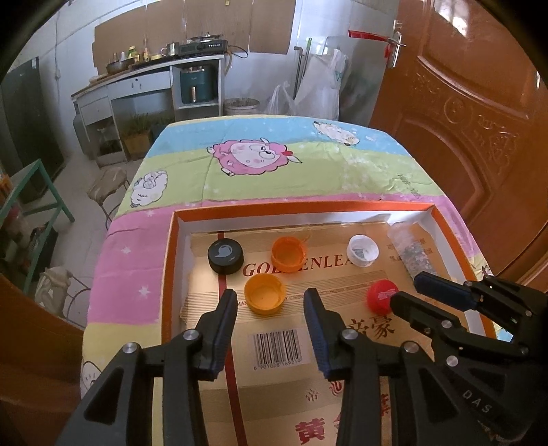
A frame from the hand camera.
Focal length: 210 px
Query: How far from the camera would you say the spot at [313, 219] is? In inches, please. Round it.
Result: I'd estimate 8 inches.
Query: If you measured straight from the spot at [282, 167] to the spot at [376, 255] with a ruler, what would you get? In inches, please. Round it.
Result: That's roughly 7 inches.
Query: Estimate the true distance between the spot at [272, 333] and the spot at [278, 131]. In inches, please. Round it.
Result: That's roughly 13 inches.
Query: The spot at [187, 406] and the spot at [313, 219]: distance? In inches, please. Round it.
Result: It's about 7 inches.
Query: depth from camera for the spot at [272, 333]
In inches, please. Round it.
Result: Approximately 6 inches.
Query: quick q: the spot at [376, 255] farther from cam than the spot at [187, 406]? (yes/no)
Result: Yes
